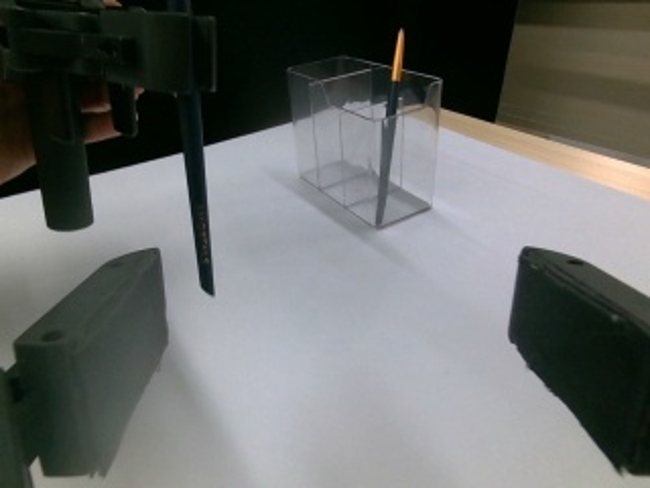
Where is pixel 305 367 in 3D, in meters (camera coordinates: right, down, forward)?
(-0.010, 0.064, 0.231)

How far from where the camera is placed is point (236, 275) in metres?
0.302

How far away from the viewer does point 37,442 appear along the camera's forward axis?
0.198 ft

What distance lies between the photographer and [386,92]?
34.8cm

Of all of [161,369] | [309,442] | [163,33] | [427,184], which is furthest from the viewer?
[427,184]

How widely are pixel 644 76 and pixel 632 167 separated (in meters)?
1.083

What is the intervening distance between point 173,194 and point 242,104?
425 mm

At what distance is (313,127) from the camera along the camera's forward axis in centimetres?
35.9

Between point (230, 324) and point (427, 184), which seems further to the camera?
point (427, 184)

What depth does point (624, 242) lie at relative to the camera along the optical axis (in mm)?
301

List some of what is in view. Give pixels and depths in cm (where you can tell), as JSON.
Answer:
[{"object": "held brush", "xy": [198, 184], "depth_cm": 15.2}, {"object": "clear box", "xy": [368, 143]}]

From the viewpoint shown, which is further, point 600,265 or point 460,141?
point 460,141

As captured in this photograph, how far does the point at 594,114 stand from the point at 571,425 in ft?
4.843

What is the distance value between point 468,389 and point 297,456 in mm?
86

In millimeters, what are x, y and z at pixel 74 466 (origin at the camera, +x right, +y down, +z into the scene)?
(-36, 32, 62)

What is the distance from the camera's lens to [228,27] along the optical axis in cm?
71.8

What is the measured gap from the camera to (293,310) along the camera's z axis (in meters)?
0.268

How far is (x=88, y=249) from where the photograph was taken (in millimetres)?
346
